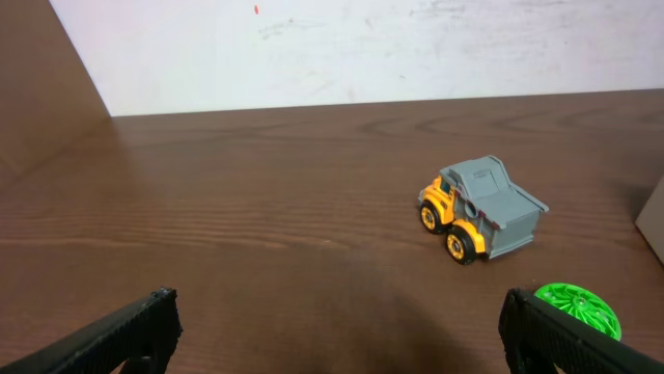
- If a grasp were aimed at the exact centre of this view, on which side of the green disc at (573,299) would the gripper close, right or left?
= left
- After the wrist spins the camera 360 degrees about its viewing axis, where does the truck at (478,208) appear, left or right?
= right
